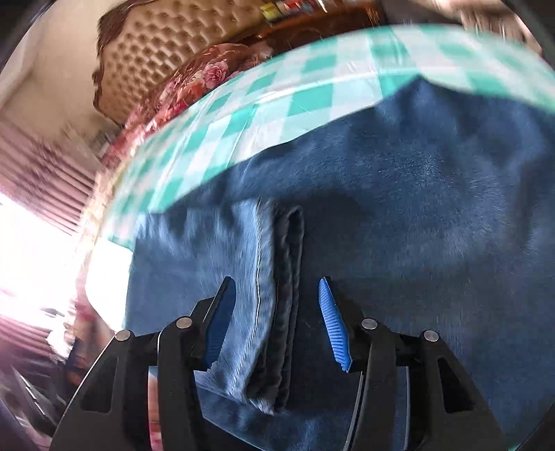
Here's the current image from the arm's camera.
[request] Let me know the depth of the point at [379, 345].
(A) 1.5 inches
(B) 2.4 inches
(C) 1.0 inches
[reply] (B) 2.4 inches
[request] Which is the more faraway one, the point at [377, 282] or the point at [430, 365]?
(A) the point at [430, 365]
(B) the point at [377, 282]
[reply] (B) the point at [377, 282]
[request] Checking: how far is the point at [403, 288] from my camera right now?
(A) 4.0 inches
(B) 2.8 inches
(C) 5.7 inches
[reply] (A) 4.0 inches
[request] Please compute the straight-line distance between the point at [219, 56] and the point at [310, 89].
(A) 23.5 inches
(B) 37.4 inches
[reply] (B) 37.4 inches
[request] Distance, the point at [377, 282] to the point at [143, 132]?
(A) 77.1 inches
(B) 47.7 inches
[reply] (B) 47.7 inches
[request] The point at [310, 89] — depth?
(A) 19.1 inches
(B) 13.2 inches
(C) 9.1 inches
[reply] (C) 9.1 inches
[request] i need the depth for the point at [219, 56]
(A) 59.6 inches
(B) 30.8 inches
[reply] (B) 30.8 inches
